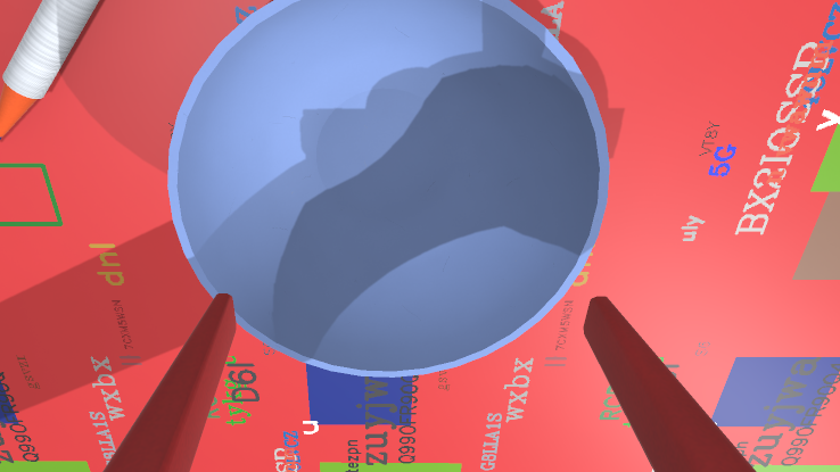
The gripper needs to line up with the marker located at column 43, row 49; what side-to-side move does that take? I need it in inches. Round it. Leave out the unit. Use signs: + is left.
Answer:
5
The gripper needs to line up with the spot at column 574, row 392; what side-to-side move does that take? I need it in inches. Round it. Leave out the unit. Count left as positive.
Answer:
-4
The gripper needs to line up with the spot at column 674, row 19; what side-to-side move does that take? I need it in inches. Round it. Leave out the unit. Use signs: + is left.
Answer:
-4
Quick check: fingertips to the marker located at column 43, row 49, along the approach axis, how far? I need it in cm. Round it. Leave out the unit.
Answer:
10
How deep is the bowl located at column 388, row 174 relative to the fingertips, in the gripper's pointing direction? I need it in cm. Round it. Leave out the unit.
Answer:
11
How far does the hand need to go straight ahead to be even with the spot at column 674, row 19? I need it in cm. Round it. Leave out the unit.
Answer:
11
